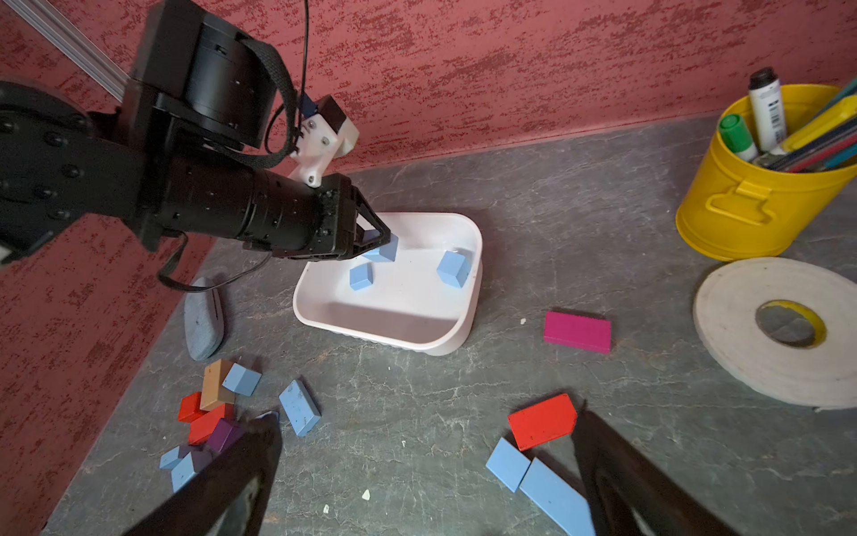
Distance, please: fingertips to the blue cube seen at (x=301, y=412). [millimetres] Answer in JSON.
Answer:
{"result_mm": 336}
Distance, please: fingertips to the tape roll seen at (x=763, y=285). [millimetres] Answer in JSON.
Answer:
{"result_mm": 360}
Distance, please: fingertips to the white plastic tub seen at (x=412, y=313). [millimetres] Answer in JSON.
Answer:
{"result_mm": 304}
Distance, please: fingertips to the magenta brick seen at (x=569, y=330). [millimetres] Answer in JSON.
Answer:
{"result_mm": 262}
